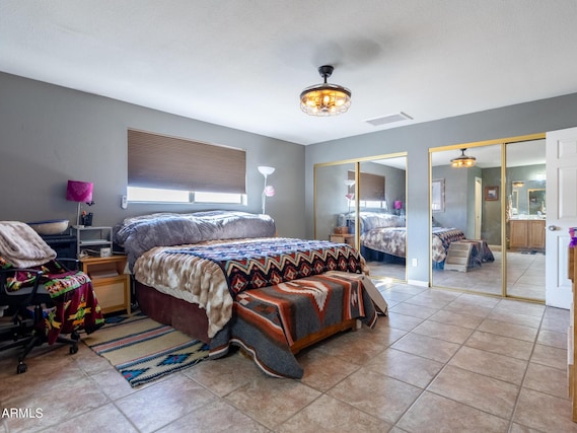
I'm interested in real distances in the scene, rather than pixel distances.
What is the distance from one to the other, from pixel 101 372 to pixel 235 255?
50.1 inches

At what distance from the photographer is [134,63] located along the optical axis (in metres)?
2.82

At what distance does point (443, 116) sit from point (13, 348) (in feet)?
17.2

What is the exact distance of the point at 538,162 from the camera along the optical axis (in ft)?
12.2

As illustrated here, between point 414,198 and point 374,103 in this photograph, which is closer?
point 374,103

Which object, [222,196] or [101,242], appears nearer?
[101,242]

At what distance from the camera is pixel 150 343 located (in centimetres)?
264

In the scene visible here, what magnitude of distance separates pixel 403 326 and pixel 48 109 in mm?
4216

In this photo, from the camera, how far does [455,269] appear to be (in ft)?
14.5

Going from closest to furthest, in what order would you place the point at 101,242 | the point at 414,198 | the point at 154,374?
the point at 154,374 < the point at 101,242 < the point at 414,198

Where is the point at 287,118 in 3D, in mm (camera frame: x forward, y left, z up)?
(4403, 12, 1395)

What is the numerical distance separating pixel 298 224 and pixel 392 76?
3.48m

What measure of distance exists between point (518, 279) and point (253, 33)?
4.19 metres

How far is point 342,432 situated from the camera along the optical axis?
153 cm

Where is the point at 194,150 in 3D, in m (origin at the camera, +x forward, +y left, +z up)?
(4.56, 1.37, 0.96)

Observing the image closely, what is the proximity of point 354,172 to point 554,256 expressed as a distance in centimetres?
298

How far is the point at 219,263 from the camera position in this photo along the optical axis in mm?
2489

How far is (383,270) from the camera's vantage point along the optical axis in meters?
5.19

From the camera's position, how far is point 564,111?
11.4 feet

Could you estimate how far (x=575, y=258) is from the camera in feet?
5.21

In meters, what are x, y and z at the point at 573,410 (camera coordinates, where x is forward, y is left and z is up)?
(1.58, -1.47, -1.00)

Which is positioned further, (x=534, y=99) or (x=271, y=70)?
(x=534, y=99)

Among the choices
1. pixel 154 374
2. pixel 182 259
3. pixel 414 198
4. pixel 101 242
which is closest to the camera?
pixel 154 374
